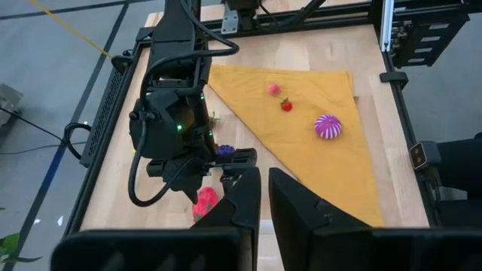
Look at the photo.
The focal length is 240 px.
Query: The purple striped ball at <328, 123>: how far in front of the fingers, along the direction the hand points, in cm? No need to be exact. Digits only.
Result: 40
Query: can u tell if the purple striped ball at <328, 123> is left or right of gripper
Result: right
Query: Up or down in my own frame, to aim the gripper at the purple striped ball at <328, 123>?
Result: down
